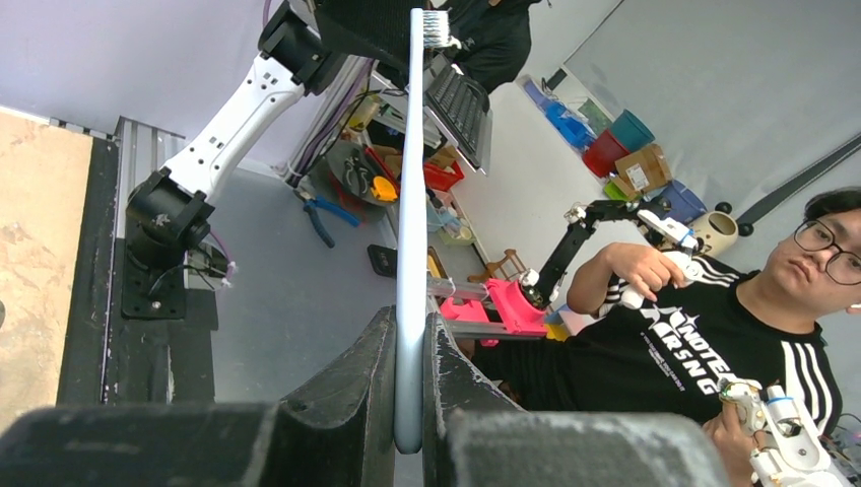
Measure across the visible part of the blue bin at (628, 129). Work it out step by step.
Actual span ≈ 22.0 cm
Edge pixels: (617, 118), (644, 145)
Span in the image = √((644 − 617)² + (145 − 118)²) = 38 px
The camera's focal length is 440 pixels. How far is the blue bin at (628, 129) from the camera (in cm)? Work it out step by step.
Depth = focal length × actual span / span in the image = 440 × 22.0 / 38 = 254.7 cm
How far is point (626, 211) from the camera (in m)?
0.957
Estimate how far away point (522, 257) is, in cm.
280.7
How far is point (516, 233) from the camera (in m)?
2.862
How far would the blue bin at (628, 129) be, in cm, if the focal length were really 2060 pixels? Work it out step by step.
Depth = focal length × actual span / span in the image = 2060 × 22.0 / 38 = 1192.6 cm
